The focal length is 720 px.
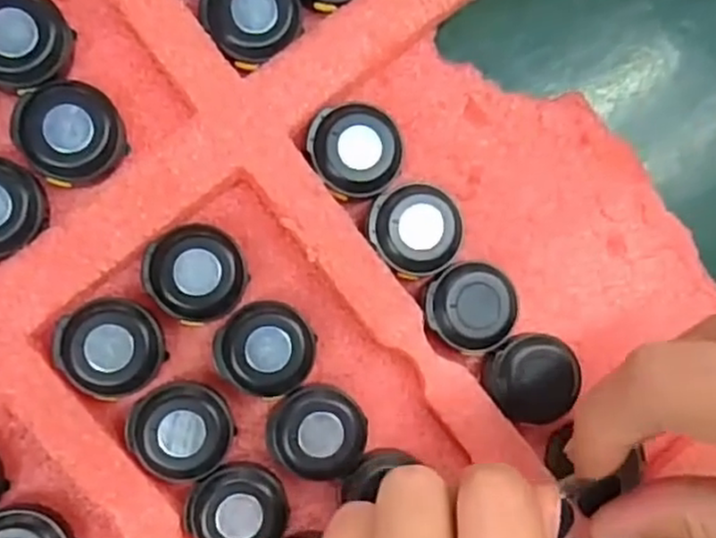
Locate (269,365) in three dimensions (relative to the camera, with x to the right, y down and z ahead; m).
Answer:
(-0.027, 0.030, 0.216)

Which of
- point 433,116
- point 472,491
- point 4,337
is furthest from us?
point 433,116

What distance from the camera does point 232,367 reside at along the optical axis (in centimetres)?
21.8

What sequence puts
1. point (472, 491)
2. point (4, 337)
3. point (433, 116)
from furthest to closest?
1. point (433, 116)
2. point (4, 337)
3. point (472, 491)

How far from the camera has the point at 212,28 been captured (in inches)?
8.85

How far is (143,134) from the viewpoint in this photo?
22.8 cm

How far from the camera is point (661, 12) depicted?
0.920ft

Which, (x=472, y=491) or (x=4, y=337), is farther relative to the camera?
(x=4, y=337)

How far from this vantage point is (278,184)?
8.77 inches

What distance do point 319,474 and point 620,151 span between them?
0.497 ft

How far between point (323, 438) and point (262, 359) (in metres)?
0.031

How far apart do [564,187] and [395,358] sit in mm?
84

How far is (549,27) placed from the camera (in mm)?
271

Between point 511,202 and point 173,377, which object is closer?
point 173,377

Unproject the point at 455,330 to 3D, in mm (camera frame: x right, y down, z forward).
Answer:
(31, 20, 229)

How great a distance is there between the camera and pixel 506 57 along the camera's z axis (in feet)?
0.885

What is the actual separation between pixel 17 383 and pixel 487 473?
13.6 centimetres

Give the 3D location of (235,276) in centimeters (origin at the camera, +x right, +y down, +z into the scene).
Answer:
(-3.8, 0.3, 22.0)

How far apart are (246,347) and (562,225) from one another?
117mm

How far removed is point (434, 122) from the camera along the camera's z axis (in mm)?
245

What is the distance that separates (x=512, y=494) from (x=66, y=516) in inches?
5.42

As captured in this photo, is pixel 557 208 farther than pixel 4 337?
Yes

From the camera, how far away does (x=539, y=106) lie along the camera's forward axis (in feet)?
0.830
